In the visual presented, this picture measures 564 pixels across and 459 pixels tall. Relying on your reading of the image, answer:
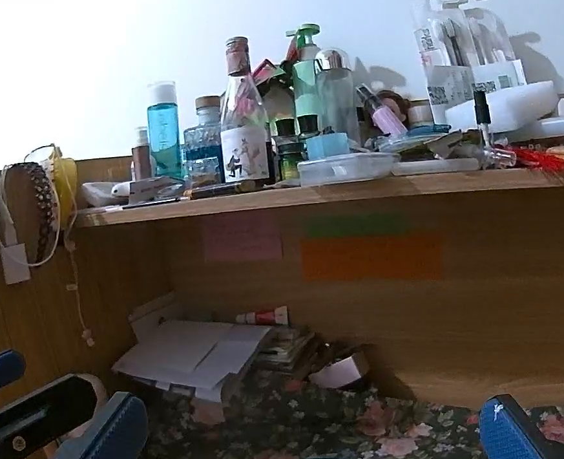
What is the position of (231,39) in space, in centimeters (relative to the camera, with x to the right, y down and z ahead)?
(-5.6, -20.5, 39.3)

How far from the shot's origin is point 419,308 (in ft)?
1.725

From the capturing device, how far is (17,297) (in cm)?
42.3

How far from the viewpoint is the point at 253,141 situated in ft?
1.294

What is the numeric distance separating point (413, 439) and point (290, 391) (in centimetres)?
18.0

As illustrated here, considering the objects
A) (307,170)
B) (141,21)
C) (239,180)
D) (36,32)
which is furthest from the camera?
(36,32)

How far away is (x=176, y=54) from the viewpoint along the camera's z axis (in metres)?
0.654

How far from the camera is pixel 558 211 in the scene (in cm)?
42.2

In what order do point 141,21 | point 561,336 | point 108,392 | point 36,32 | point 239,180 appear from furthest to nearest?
point 36,32
point 141,21
point 108,392
point 561,336
point 239,180

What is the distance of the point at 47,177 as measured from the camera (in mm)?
450

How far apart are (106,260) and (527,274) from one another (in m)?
0.605

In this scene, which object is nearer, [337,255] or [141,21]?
[337,255]

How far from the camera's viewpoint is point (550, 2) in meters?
0.386

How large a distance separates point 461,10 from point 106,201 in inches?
19.82

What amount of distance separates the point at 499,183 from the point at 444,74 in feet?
0.644

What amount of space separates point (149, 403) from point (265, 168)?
39.9cm

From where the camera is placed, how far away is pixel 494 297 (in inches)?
18.75

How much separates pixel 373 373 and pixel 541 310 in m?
0.269

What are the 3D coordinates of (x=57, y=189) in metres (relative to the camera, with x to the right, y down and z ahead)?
(-0.292, -0.062, 0.462)

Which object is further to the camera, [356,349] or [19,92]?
[19,92]

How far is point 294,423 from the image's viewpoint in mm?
507

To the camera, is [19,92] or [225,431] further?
[19,92]

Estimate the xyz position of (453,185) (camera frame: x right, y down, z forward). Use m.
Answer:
(0.130, -0.036, 0.285)
